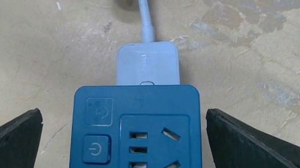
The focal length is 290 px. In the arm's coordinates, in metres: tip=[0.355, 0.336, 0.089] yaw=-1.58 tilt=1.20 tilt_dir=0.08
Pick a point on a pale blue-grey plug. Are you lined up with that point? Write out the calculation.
Pale blue-grey plug: pixel (148, 64)
Going straight down, the gripper lands at: (124, 118)
Gap right in the image ≈ 0.008 m
Gap up in the image ≈ 0.045 m
Image right, in the arm's axes = (cos(yaw), sin(yaw)) = (cos(-1.58), sin(-1.58)) = (-0.009, -1.000)
Image up, in the arm's axes = (-sin(yaw), cos(yaw)) = (1.000, -0.009)
Move = gap right · image right + gap up · image up = 0.008 · (-0.009, -1.000) + 0.045 · (1.000, -0.009) = (0.045, -0.008) m
Goal = tip + move = (0.355, 0.336) + (0.045, -0.008) = (0.400, 0.328) m
Distance to move = √(0.045² + (-0.008)²) = 0.046 m
Lined up (within 0.02 m)? 0.046 ≥ 0.02, so no
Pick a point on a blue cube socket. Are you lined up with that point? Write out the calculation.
Blue cube socket: pixel (136, 153)
Going straight down, the gripper lands at: (124, 118)
Gap right in the image ≈ 0.009 m
Gap up in the image ≈ -0.018 m
Image right, in the arm's axes = (cos(yaw), sin(yaw)) = (cos(-1.58), sin(-1.58)) = (-0.009, -1.000)
Image up, in the arm's axes = (-sin(yaw), cos(yaw)) = (1.000, -0.009)
Move = gap right · image right + gap up · image up = 0.009 · (-0.009, -1.000) + (-0.018) · (1.000, -0.009) = (-0.018, -0.009) m
Goal = tip + move = (0.355, 0.336) + (-0.018, -0.009) = (0.337, 0.327) m
Distance to move = √((-0.018)² + (-0.009)²) = 0.02012 m
Lined up (within 0.02 m)? 0.02012 ≥ 0.02, so no
